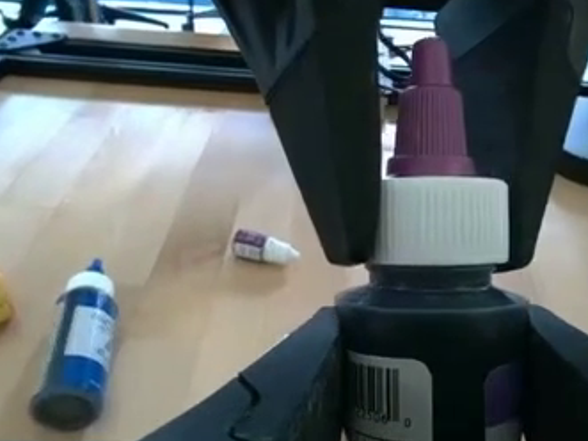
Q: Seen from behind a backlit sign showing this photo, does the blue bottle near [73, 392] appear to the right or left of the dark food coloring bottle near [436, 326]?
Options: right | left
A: right
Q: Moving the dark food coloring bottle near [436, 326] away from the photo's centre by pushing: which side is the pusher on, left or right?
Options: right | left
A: left
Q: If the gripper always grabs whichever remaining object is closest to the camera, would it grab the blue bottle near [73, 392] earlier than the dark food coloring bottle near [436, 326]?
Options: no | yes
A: no
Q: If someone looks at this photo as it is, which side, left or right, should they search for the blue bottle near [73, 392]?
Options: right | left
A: left
